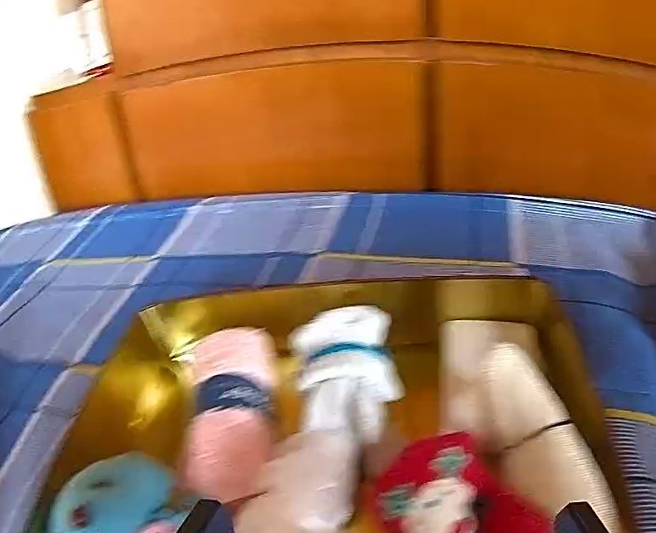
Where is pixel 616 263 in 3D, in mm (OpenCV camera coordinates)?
(248, -12, 395)

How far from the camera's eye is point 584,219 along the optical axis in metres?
0.45

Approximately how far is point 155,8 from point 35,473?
49.1 cm

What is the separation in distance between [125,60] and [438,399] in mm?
541

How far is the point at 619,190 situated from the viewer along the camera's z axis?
48.4cm

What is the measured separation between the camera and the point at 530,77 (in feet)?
1.50

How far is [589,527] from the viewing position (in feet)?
0.28

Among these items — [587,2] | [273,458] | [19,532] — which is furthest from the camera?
[587,2]

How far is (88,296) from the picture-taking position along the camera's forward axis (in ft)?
1.52

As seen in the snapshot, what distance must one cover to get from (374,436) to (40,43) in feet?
4.59

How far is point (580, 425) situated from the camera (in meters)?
0.22

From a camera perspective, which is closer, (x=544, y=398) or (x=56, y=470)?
(x=544, y=398)

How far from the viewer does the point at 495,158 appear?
1.689 feet

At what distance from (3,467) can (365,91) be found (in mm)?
473

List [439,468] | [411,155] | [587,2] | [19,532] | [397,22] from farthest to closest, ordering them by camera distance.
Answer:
[411,155], [397,22], [587,2], [19,532], [439,468]

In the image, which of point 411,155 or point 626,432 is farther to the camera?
point 411,155

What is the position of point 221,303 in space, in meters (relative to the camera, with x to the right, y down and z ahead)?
(-0.071, 0.023, 0.338)

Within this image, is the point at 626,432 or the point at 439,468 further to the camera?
the point at 626,432

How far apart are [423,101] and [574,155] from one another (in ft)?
0.55

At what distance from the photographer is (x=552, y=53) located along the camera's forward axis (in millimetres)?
440

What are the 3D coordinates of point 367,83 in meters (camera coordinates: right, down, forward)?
(0.037, -0.193, 0.513)

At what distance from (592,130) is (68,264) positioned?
58.0 cm

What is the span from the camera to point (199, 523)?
0.09 meters
